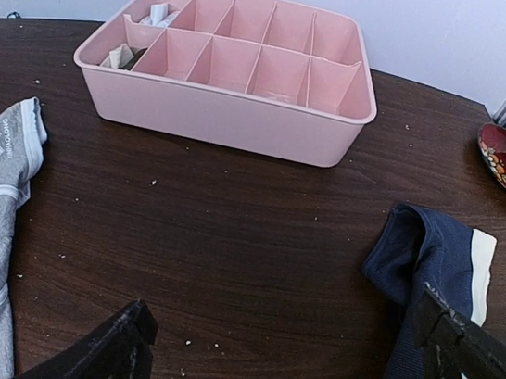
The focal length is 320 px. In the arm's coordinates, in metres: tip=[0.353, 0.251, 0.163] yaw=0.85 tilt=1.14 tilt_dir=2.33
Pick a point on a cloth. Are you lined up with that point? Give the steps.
Cloth: pixel (425, 248)
Going straight down, the gripper lands at: (249, 356)
Error right in the image ≈ 0.149 m
Error up in the image ≈ 0.082 m
Image right, in the arm's axes = (cos(yaw), sin(yaw)) = (cos(0.85), sin(0.85)) = (0.660, 0.751)
Image up, in the arm's axes = (-sin(yaw), cos(yaw)) = (-0.751, 0.660)
Move = error right × image right + error up × image up = 0.149 × (0.660, 0.751) + 0.082 × (-0.751, 0.660) = (0.037, 0.166) m
New position = tip + move = (0.353, 0.251) + (0.037, 0.166) = (0.390, 0.417) m
Length of the move = √(0.037² + 0.166²) = 0.170 m
Lined up (within 0.02 m)? 0.170 ≥ 0.02, so no
